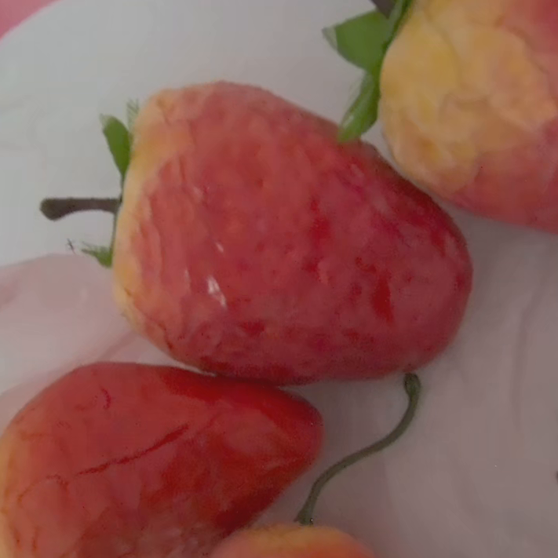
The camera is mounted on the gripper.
(1) A crop window is centered on the strawberry at x=284, y=239. To re-center it on the red-yellow fruit at x=137, y=483, which way should it slide, left or right?
Solution: left
(2) Along the image's horizontal, which way should someone push the red-yellow fruit at x=137, y=483 to move it toward the strawberry at x=284, y=239, right or left?
Solution: right
